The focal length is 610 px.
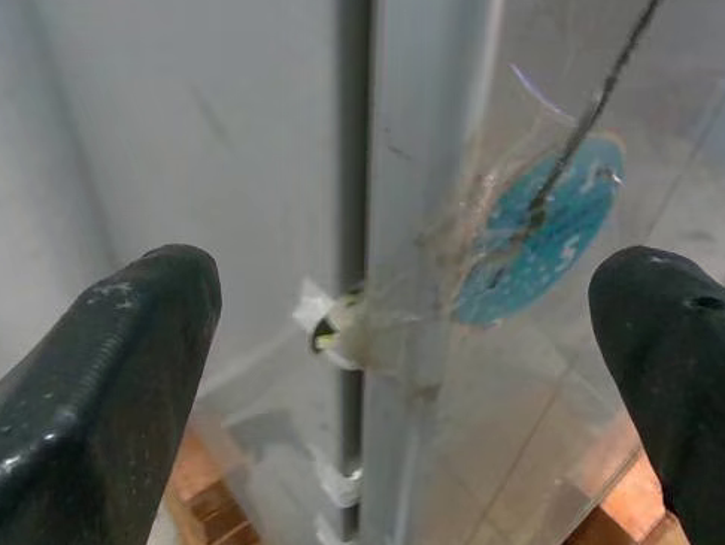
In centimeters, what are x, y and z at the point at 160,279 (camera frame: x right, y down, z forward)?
(-2.7, 0.1, 8.1)

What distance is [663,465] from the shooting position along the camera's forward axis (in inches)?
3.22

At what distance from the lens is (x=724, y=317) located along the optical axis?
7.1 cm

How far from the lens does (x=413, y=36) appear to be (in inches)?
5.41

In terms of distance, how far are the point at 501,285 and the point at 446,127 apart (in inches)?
2.94

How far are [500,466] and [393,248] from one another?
19.8 centimetres

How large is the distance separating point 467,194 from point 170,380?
10.2 cm

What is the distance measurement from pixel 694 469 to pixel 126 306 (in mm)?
71

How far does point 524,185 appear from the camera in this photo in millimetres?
172

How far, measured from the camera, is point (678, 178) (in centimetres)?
26.1

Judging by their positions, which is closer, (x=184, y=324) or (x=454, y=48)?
(x=184, y=324)

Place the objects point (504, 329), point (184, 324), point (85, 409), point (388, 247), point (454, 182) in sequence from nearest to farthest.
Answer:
point (85, 409) < point (184, 324) < point (454, 182) < point (388, 247) < point (504, 329)

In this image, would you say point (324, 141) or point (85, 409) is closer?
point (85, 409)

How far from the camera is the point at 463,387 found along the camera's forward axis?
0.235 metres

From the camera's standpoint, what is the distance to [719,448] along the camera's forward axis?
6.9 cm

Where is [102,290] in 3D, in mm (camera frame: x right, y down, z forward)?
(-33, 2, 77)

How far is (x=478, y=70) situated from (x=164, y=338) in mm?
94

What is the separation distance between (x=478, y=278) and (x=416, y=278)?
0.070 feet

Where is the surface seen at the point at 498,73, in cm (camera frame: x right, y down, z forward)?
(3.1, -4.6, 13.8)

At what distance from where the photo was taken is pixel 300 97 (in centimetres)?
17.9

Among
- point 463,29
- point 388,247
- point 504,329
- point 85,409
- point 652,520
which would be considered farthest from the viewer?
point 652,520

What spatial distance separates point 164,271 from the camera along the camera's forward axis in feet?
0.279

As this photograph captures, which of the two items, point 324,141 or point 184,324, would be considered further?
point 324,141
